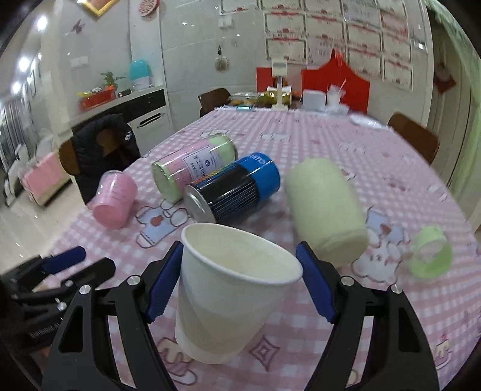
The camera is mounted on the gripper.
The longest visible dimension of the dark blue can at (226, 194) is 4.7 inches.
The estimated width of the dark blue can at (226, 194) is 2.3 inches.
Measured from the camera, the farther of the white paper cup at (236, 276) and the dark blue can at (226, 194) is the dark blue can.
